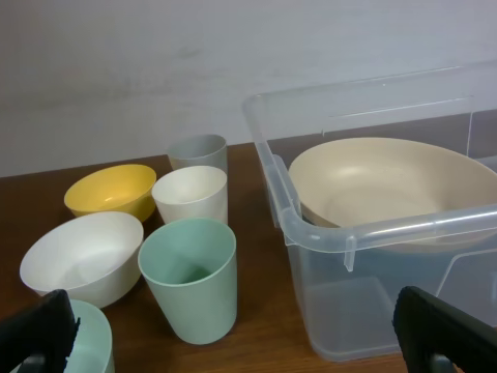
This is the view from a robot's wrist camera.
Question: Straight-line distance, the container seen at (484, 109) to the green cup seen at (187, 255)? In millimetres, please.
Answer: approximately 408 mm

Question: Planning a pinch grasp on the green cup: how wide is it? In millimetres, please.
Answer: approximately 63 mm

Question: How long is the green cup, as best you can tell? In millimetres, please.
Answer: approximately 97 mm

